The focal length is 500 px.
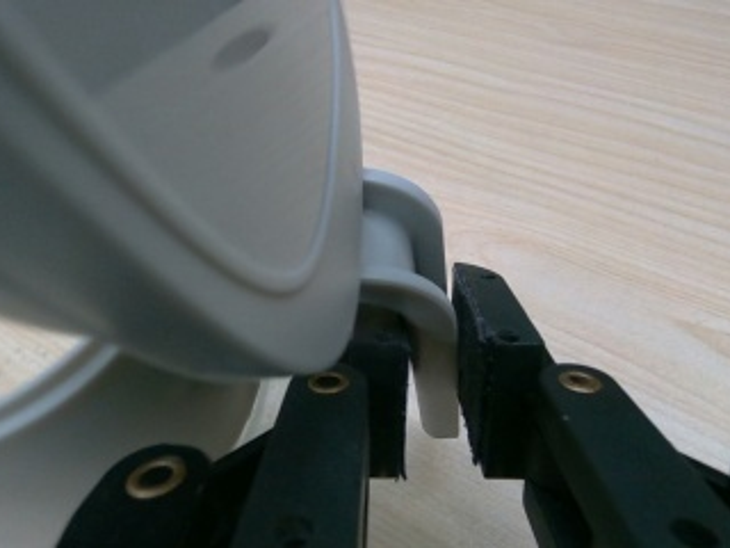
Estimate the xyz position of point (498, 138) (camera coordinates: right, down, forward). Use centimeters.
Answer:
(6.0, -6.1, 21.9)

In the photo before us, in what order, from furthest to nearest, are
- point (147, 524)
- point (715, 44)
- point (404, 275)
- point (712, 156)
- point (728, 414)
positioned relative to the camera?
1. point (715, 44)
2. point (712, 156)
3. point (728, 414)
4. point (404, 275)
5. point (147, 524)

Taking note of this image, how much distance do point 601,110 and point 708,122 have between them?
0.05 m

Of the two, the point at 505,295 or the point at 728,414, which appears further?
the point at 728,414

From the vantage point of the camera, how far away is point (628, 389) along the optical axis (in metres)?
0.15

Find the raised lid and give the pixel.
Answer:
(126, 172)

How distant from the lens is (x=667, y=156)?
20.3 cm

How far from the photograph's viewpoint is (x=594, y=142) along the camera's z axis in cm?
21.2

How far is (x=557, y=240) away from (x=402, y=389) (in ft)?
0.41

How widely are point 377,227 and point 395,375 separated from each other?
0.03m

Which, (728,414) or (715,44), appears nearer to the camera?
(728,414)

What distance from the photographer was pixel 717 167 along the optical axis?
19.7 cm

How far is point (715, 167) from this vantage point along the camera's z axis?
19.7 centimetres

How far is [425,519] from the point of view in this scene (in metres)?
0.13

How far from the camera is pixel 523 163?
20.8 cm

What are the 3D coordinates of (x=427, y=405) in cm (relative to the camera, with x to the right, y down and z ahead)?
(1.5, 3.1, 11.5)

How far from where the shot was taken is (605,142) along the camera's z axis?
212 millimetres

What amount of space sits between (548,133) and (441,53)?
8.3 centimetres
